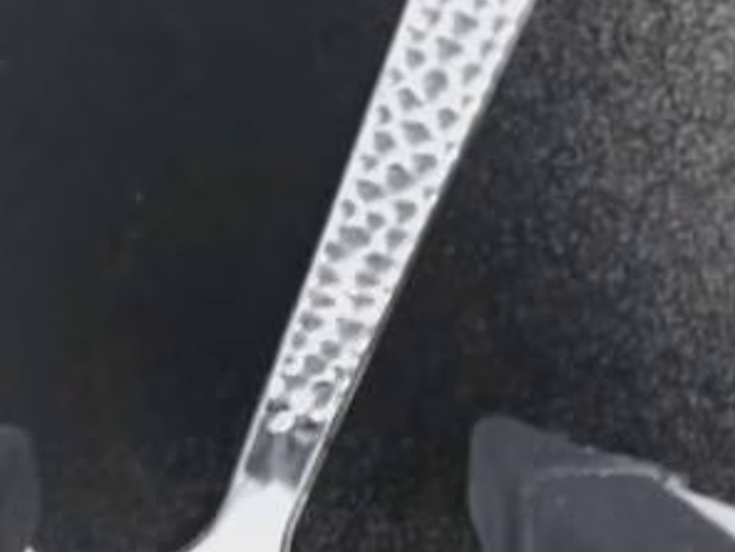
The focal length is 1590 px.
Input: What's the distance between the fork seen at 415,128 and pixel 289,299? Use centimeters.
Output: 2.4cm
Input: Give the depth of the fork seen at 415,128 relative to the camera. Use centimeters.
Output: 17.5cm
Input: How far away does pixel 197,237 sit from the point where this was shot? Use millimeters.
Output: 178mm
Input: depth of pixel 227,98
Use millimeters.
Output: 176mm
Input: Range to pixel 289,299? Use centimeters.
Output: 17.8cm
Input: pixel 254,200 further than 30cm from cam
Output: nope
